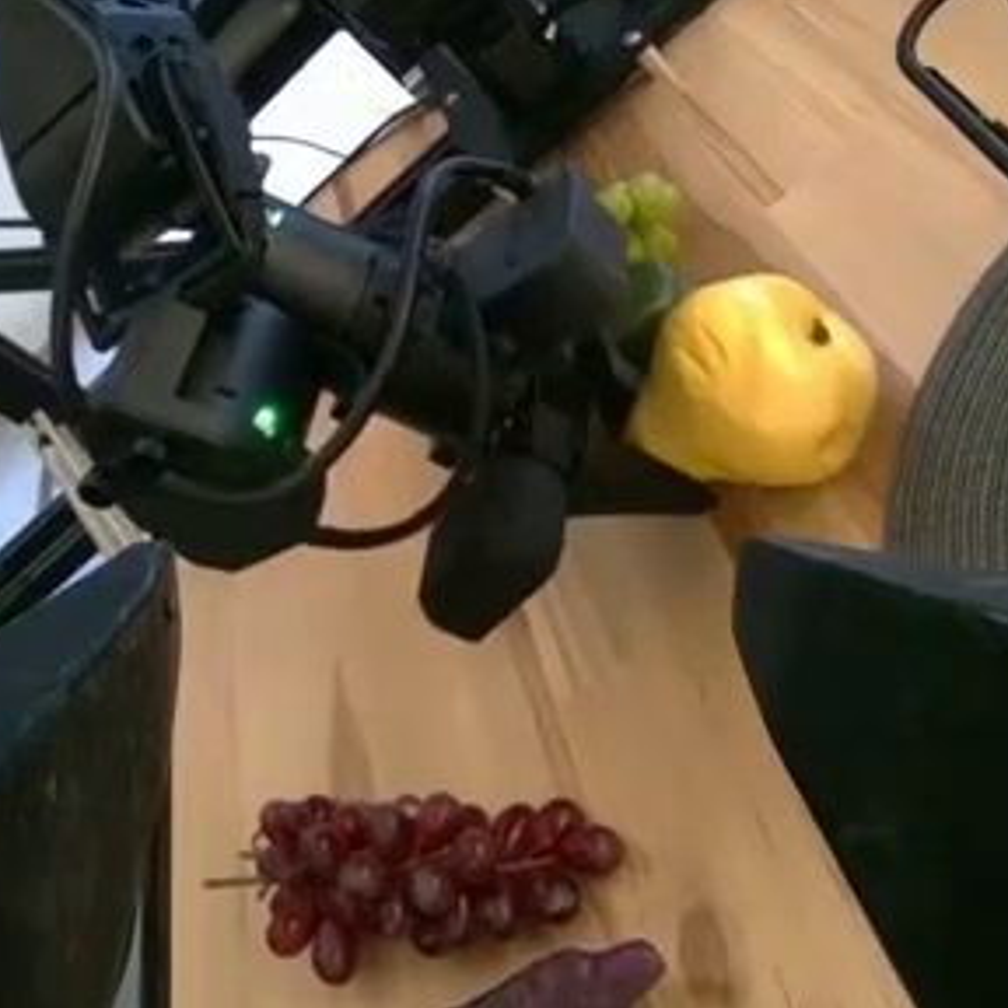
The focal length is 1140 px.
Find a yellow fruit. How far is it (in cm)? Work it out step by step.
Position in the image: (761, 390)
Endpoints: (654, 348), (866, 421)
Apparent size = √((866 − 654)² + (421 − 348)²) = 224 px
Real size ≈ 7.6 cm
Distance = focal length × real size ÷ apparent size = 1140 × 7.6 ÷ 224 = 38.7 cm
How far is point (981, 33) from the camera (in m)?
0.47
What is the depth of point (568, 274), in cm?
36.3
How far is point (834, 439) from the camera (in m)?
0.38
